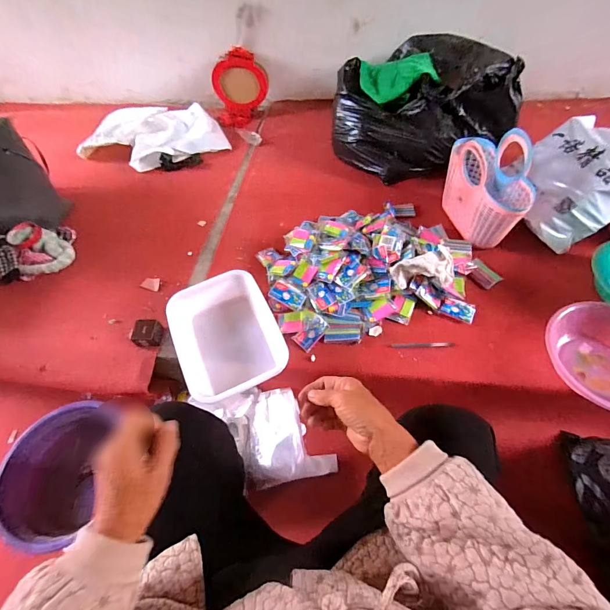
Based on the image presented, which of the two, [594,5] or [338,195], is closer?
[338,195]

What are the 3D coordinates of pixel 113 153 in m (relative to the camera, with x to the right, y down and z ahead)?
(-0.682, -0.542, 1.195)

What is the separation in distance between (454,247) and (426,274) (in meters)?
0.174

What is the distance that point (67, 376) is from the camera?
820mm

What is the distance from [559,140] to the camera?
0.845 metres

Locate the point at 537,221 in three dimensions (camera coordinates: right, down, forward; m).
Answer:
(0.591, -0.213, 0.852)

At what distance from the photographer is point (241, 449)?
0.794 metres

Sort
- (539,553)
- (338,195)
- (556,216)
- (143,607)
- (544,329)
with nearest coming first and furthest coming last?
1. (539,553)
2. (143,607)
3. (544,329)
4. (556,216)
5. (338,195)

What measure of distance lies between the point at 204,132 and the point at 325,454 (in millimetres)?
1202

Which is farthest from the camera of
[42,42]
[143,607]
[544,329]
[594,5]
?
[42,42]

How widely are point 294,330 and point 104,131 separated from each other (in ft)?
3.618

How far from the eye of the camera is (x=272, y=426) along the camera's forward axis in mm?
804

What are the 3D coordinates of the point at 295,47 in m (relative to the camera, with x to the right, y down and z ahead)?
(-0.035, -0.997, 1.301)

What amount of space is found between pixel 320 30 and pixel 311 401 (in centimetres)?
144.1

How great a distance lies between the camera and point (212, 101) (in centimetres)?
144.6

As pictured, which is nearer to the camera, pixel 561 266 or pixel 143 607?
pixel 143 607

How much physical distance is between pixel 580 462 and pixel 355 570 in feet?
1.947

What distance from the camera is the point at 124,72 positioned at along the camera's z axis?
1.389 meters

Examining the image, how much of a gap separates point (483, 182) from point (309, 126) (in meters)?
0.903

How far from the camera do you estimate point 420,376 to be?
724 millimetres

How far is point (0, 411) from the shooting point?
0.934m

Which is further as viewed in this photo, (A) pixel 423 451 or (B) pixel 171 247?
(B) pixel 171 247

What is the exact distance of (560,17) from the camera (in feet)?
4.234
